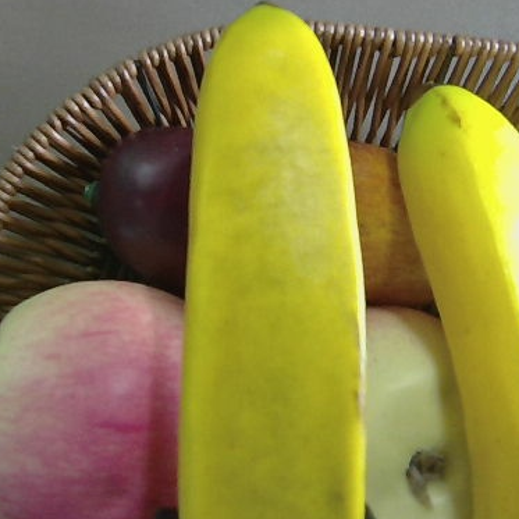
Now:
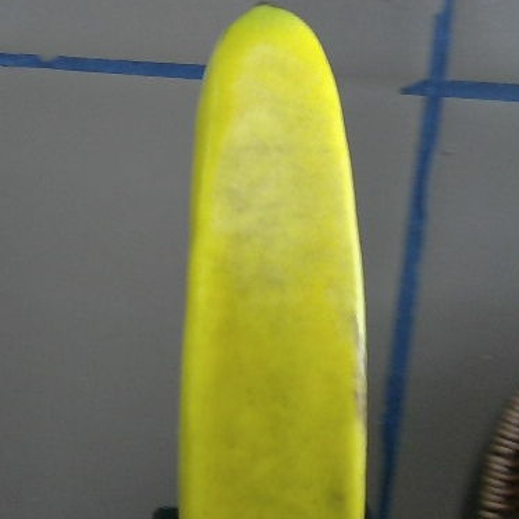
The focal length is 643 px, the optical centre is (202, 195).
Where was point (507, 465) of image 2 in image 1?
out of view
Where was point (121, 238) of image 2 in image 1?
out of view
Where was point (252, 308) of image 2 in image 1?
moved
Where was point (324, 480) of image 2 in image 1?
moved
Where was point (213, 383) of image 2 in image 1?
moved
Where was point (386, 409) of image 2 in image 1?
out of view
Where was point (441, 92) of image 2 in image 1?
out of view
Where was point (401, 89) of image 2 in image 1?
out of view
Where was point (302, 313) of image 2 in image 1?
moved
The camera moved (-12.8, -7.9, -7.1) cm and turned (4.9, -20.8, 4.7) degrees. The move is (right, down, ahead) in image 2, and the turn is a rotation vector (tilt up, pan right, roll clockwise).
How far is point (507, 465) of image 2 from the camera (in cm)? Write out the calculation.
In image 1: out of view, so can't triangulate
Depth by eye ≈ 28.7 cm
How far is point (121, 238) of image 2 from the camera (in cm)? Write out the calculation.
In image 1: out of view, so can't triangulate
Depth by eye ≈ 42.0 cm
